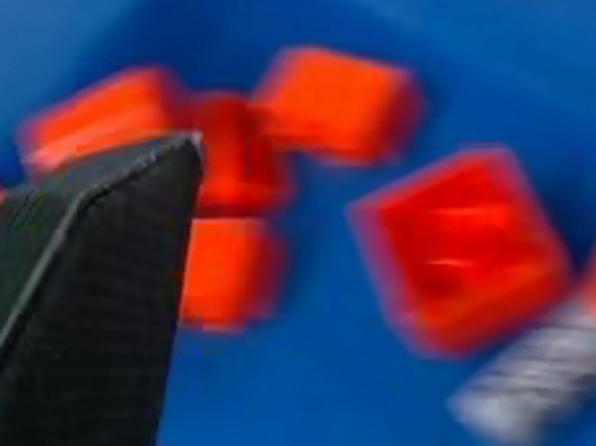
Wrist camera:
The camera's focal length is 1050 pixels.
More than 4 centimetres wide: is that true of the orange square brick @ (346, 109)? Yes or no?
No
